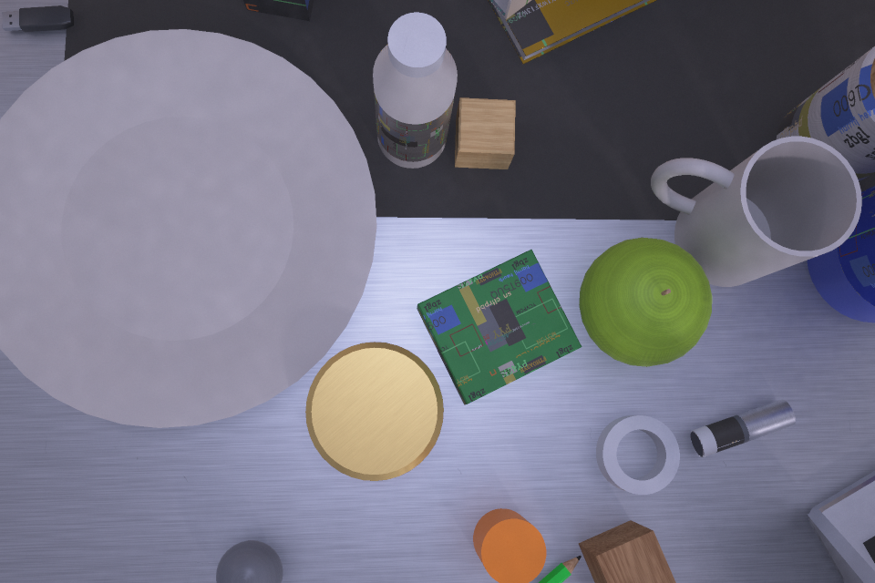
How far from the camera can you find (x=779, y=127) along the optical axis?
576mm

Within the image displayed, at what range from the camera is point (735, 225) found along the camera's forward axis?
0.473 meters

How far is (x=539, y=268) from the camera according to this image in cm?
53.5

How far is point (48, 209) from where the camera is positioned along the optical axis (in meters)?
0.544

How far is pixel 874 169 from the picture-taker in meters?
0.521

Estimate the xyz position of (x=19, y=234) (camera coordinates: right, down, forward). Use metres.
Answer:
(-0.270, -0.037, 0.536)

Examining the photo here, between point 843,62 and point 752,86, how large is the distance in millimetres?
70

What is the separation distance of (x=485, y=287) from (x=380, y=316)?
0.242ft

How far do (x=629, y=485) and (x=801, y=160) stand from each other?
0.224m

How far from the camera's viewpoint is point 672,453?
1.734 ft

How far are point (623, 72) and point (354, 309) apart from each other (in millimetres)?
253

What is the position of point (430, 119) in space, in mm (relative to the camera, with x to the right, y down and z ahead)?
(-4, -99, 478)

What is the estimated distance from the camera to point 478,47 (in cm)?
58.2

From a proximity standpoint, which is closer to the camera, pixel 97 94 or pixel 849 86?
pixel 849 86

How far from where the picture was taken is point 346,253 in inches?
21.30

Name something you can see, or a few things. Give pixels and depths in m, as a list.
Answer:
- cube [485,133]: 0.535 m
- can [375,411]: 0.508 m

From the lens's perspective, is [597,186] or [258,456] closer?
[258,456]

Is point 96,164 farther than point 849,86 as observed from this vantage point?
Yes
